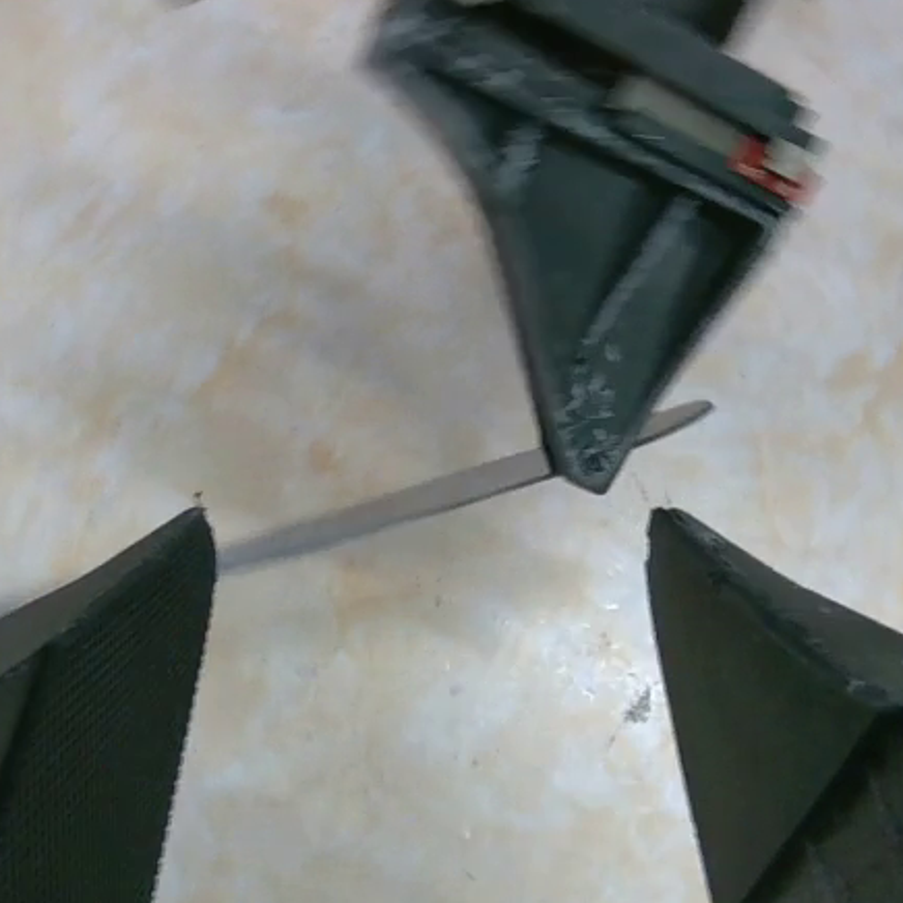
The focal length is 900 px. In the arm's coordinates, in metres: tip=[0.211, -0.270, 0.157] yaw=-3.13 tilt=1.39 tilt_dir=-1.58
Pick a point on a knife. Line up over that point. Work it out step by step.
Knife: at (510, 473)
Where the gripper would land: (372, 714)
Offset right in the picture ~ 0.046 m
Offset up in the picture ~ 0.084 m
Picture right, in the arm's axes = (cos(yaw), sin(yaw)) = (cos(-3.13), sin(-3.13)) = (-1.000, -0.012)
Picture up, in the arm's axes = (-sin(yaw), cos(yaw)) = (0.012, -1.000)
Move = offset right * picture right + offset up * picture up = 0.046 * (-1.000, -0.012) + 0.084 * (0.012, -1.000) = (-0.045, -0.085) m
New position = tip + move = (0.211, -0.270) + (-0.045, -0.085) = (0.166, -0.355) m
Length of the move = sqrt((-0.045)**2 + (-0.085)**2) = 0.096 m
Already lined up (within 0.02 m)? 0.096 >= 0.02, so no
